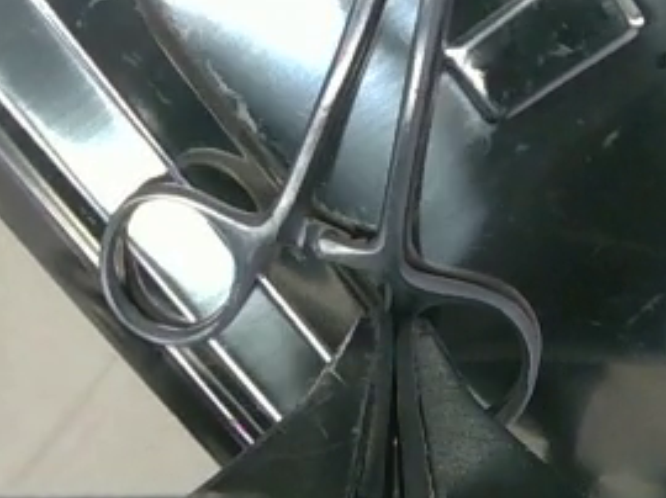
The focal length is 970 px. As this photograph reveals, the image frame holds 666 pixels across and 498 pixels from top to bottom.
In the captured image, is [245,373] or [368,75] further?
[245,373]

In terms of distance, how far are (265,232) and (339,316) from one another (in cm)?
1.8

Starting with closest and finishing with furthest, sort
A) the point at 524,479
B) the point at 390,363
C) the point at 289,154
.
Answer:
the point at 524,479
the point at 390,363
the point at 289,154

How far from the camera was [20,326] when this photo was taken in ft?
0.57

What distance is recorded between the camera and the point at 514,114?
5.26 inches

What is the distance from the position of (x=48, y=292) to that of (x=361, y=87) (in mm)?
67

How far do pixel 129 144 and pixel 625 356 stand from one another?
83mm

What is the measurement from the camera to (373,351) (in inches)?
4.90

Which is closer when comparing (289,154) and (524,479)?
(524,479)

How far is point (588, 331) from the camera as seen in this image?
14.5 cm

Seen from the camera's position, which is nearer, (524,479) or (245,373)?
(524,479)

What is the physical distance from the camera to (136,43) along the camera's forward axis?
147mm

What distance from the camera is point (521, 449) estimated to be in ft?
0.30

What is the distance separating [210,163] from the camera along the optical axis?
15.1cm

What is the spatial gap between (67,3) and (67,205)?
0.03 meters

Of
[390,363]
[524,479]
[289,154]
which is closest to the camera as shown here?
[524,479]

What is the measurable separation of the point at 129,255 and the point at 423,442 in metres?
0.08

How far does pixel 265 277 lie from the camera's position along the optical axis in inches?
6.21

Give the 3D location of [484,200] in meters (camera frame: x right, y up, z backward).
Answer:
(0.022, 0.007, -0.140)

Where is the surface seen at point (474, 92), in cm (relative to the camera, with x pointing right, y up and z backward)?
(2.0, 2.2, -13.4)

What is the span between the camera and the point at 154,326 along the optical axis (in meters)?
0.16

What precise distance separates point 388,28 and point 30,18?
0.06 metres

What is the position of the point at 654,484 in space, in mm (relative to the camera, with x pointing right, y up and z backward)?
(52, -38, -155)
